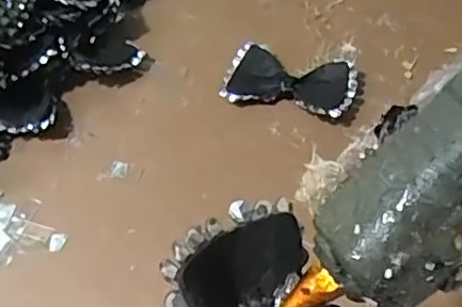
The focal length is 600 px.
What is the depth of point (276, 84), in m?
0.438
